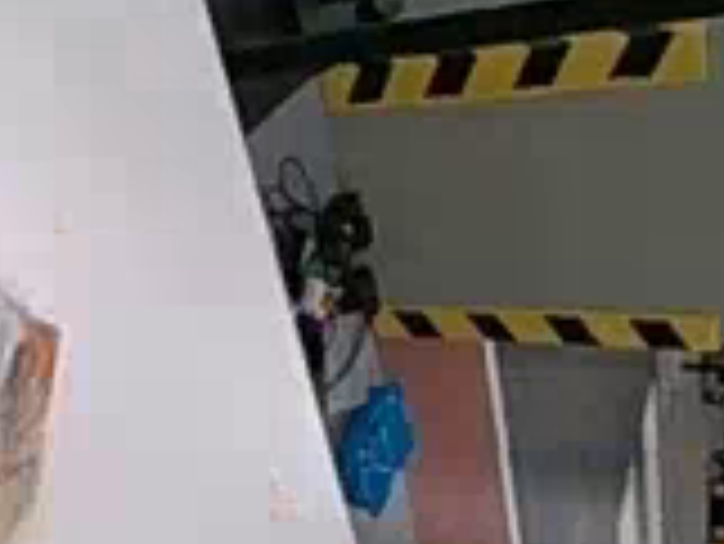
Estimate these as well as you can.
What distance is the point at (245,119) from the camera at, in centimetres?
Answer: 201.6 cm.
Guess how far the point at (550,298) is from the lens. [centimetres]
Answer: 238.5 cm.
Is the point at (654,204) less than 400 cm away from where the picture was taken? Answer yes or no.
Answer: Yes.
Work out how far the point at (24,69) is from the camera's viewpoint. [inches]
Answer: 15.3 in.
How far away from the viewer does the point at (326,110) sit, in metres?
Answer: 2.345 m.
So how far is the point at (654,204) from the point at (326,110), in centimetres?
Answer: 73.7 cm.
